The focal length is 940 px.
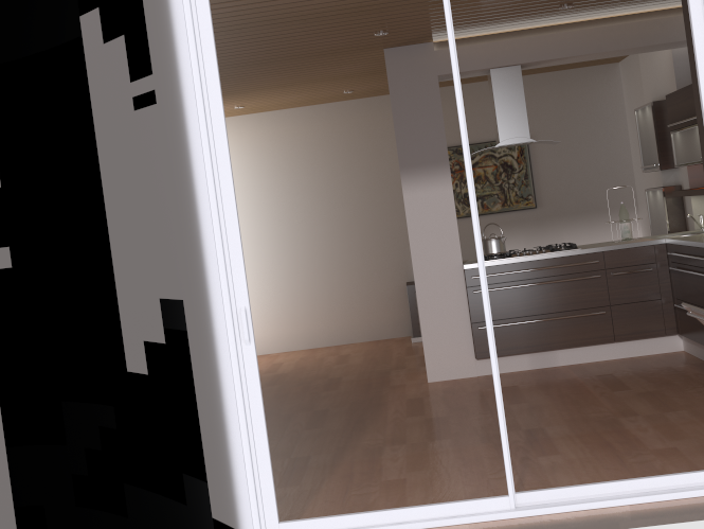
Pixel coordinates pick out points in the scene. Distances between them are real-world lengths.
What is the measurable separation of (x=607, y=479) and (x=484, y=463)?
748 millimetres

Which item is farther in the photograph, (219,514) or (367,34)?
(367,34)

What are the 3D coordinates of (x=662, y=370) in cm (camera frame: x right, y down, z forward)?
(225, 77, 683)

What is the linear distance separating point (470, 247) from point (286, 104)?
8.43ft

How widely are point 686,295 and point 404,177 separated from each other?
7.62 feet

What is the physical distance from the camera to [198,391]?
4.18m

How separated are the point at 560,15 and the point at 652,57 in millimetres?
1800

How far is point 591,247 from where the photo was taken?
24.6 feet

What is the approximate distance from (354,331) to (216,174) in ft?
21.5

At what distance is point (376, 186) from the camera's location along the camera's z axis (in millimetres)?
10460

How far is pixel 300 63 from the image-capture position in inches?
299

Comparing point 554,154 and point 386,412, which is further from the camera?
point 554,154

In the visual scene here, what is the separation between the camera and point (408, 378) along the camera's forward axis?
25.8 feet

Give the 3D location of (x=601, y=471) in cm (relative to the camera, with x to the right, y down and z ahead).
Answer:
(122, 101, 464)

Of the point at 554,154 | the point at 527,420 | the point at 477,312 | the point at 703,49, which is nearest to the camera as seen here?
the point at 703,49

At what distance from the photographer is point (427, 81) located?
7455 millimetres

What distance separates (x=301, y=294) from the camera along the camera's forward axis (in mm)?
10573

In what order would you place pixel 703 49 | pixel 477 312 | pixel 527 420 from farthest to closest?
pixel 477 312, pixel 527 420, pixel 703 49

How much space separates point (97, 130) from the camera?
4.14m

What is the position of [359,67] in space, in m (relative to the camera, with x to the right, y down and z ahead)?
(0.06, -1.74, 8.22)

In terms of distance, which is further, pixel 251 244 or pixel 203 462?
pixel 251 244

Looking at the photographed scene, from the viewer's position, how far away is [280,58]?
730 centimetres

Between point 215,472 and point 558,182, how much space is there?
23.0 ft
